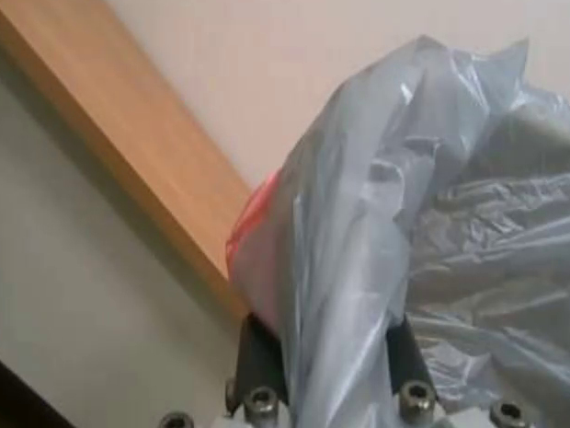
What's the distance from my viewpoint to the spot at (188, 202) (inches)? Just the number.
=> 14.1
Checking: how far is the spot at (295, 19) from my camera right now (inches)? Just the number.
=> 24.0
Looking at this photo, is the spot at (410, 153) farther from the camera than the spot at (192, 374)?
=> No
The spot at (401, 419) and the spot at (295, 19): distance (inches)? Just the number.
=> 22.1
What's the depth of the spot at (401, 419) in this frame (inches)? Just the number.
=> 3.9
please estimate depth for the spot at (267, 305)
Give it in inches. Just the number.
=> 5.0
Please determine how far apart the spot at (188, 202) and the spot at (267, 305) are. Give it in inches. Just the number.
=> 9.6
